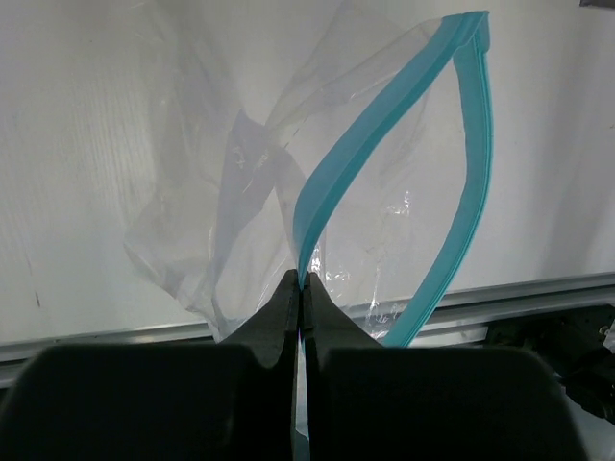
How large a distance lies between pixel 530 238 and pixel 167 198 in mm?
400

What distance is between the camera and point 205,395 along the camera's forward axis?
0.100 feet

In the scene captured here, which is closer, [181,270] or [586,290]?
[181,270]

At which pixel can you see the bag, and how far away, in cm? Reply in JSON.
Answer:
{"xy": [221, 192], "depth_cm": 32.8}

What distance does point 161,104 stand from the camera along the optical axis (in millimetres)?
290

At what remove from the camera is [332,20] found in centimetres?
29.4

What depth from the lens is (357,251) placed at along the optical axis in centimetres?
38.7

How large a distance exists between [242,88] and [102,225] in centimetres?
16.5

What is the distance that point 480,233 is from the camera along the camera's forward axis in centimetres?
41.5

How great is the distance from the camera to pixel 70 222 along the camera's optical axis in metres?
0.309

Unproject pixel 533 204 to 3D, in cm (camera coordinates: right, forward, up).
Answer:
(25.1, 41.5, 3.3)

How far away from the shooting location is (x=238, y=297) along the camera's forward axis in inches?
14.66

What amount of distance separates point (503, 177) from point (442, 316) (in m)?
0.177

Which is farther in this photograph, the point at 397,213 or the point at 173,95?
the point at 397,213

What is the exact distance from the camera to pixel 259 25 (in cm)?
28.4

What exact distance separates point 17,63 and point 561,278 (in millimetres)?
596

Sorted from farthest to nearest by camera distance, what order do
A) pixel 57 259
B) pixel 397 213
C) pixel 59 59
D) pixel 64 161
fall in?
pixel 397 213
pixel 57 259
pixel 64 161
pixel 59 59

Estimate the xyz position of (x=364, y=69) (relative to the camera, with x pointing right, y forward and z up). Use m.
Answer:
(0.047, 0.314, 0.139)

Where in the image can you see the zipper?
[471,173]
